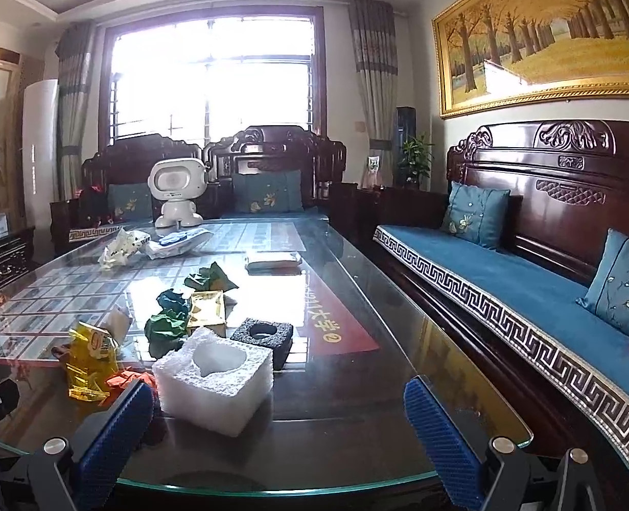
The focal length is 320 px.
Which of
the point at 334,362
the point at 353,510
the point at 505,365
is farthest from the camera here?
the point at 505,365

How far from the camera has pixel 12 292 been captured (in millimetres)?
481

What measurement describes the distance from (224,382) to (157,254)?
2.032ft

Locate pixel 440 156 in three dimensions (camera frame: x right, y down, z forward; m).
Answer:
(0.972, -0.768, 2.190)

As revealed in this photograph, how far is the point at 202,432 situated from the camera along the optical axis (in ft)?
0.75

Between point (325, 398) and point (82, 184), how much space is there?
2.85m

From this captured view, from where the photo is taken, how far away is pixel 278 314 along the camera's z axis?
0.47 m

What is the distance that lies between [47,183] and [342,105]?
2.58 meters

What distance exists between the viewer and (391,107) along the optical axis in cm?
238.6

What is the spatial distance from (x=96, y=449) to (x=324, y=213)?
2292mm

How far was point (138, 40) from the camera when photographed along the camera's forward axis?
2097 mm

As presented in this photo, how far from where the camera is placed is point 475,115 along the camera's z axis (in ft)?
5.59

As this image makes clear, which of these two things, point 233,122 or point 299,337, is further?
point 233,122

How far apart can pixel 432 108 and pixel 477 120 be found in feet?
2.09

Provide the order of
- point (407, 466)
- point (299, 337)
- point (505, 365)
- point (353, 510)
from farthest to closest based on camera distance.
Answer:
point (505, 365)
point (299, 337)
point (407, 466)
point (353, 510)

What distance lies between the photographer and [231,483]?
18.1 centimetres

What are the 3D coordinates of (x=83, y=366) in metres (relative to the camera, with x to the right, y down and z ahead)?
(-0.244, 0.112, 0.252)

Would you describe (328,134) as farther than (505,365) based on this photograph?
Yes

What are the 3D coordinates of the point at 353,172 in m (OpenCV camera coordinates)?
(0.337, -0.693, 2.567)

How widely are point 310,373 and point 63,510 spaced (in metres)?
0.31

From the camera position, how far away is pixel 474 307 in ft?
2.88

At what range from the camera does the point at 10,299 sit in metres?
0.45
